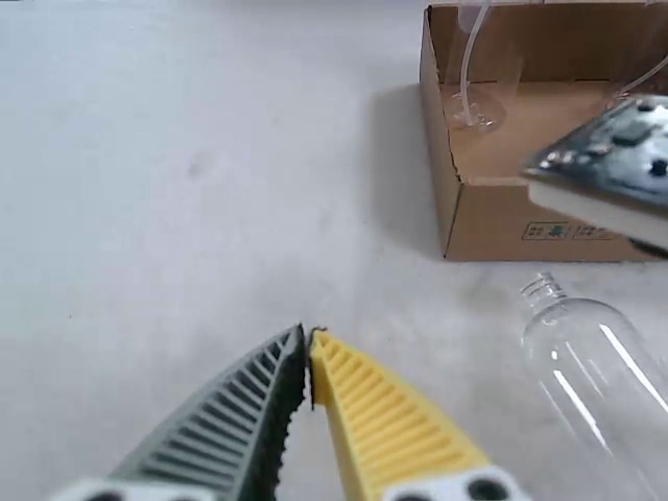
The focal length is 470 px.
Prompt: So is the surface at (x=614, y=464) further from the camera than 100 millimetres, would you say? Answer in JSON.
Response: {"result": true}

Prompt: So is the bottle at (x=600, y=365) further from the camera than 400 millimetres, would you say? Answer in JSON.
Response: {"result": false}

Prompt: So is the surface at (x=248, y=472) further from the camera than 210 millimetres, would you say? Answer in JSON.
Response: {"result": false}

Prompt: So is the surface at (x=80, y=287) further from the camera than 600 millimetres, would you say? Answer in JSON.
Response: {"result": false}

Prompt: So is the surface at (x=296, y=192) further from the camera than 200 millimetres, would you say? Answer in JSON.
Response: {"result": true}

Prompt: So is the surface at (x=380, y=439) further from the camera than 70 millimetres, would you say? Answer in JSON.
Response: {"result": true}

